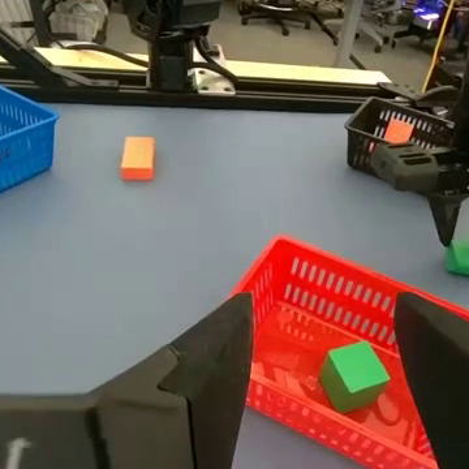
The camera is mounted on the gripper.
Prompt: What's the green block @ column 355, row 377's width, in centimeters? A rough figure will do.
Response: Roughly 4 centimeters

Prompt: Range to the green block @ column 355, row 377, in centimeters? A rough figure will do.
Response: Roughly 26 centimeters

